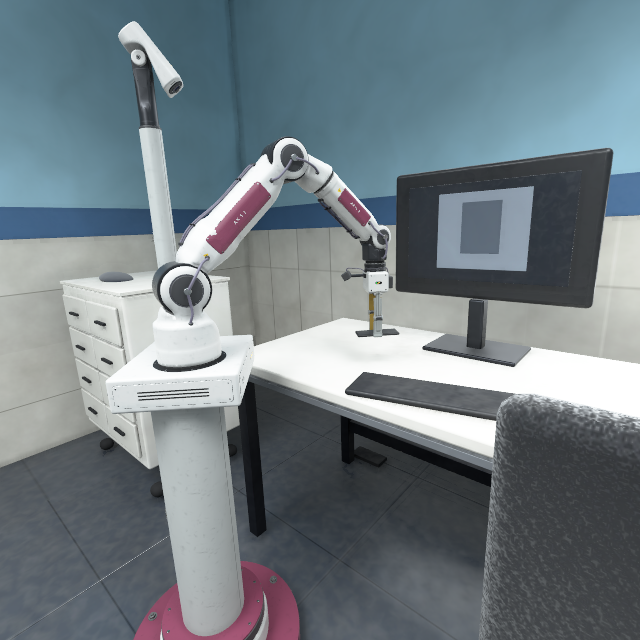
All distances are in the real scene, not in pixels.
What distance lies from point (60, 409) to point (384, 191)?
88.73 inches

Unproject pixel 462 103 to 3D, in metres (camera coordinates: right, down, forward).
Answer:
(0.676, -1.027, 1.791)

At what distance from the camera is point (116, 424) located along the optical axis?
1.75 m

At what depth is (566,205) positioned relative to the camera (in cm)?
102.8

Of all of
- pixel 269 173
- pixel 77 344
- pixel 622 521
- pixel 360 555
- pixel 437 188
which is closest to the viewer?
pixel 622 521

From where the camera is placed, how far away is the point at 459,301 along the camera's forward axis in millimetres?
1994

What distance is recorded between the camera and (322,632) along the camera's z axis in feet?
3.71

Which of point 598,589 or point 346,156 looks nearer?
point 598,589

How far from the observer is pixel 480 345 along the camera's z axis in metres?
1.26

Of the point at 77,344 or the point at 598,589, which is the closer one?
the point at 598,589

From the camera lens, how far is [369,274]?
1.08 metres

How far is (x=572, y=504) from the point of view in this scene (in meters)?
0.40

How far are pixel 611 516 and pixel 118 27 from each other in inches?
116.79

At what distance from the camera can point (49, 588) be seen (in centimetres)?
130.8

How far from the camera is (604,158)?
959 millimetres

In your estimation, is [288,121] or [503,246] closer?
[503,246]

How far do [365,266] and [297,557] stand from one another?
109.4cm

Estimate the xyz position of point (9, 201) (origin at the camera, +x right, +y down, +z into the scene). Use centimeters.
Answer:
(-156.4, -59.7, 190.3)

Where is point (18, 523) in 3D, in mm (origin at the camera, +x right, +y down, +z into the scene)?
(-1288, 870, 1614)

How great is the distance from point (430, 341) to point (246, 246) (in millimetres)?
2023

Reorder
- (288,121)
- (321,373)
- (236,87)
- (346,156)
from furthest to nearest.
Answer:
(236,87)
(288,121)
(346,156)
(321,373)

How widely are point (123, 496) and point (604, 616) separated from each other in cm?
189.0

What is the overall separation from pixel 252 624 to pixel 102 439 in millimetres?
1667
